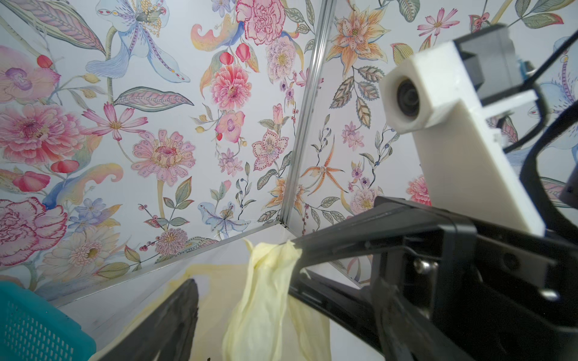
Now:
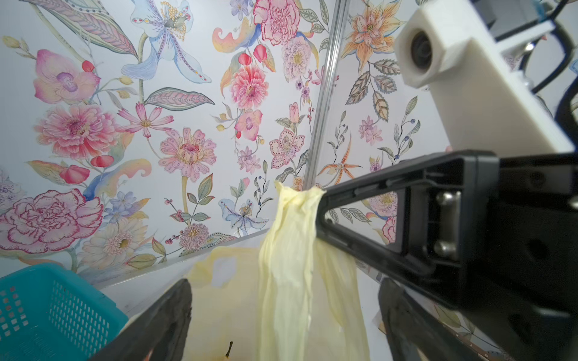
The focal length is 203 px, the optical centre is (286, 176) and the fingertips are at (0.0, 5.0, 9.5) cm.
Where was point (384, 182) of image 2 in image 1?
[362, 243]
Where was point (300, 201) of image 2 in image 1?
[273, 261]
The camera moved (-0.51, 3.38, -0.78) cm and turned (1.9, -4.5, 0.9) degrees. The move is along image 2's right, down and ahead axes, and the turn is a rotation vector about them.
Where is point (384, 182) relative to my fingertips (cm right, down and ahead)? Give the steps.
Same point in image 1: (362, 243)
Lens distortion: small
Without the rotation = (362, 243) rotated by (-1.9, 4.5, -0.9) degrees = (383, 252)
Shift in y = 252 - 182 = 70 px
Pixels from centre = 252 - 176 = 76 px
Depth = (focal length * move down - pixels from centre * move ahead) / shift = (203 * 3.38 - 76 * (-0.78)) / 70 = (686.14 - (-59.28)) / 70 = 745.42 / 70 = 10.6 cm
Right of the camera = (x - centre x) * depth / focal length = (384 - 286) * 10.6 / 203 = 5.1 cm
Down from the camera = (y - centre y) * depth / focal length = (182 - 176) * 10.6 / 203 = 0.3 cm
From the fingertips = (right, down, depth) - fingertips = (5.1, 0.3, 10.6) - (0.0, 5.0, 9.5) = (5.1, -4.7, 1.1) cm
Between the fingers? no
